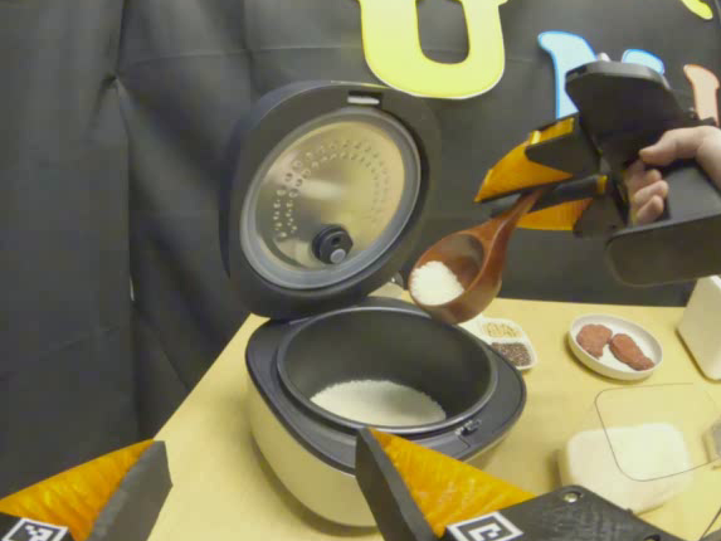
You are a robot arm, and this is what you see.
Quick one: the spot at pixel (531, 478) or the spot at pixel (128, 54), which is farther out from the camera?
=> For the spot at pixel (128, 54) versus the spot at pixel (531, 478), the deeper object is the spot at pixel (128, 54).
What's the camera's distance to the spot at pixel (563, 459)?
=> Seen from the camera, the spot at pixel (563, 459) lies at a depth of 40.9 cm.
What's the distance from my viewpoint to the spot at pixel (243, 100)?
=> The distance between the camera and the spot at pixel (243, 100) comes out to 77.5 cm.
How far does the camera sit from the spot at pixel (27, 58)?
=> The distance between the camera and the spot at pixel (27, 58) comes out to 46.4 cm.
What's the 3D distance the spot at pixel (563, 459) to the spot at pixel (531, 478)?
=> The distance from the spot at pixel (563, 459) to the spot at pixel (531, 478) is 4.7 cm.
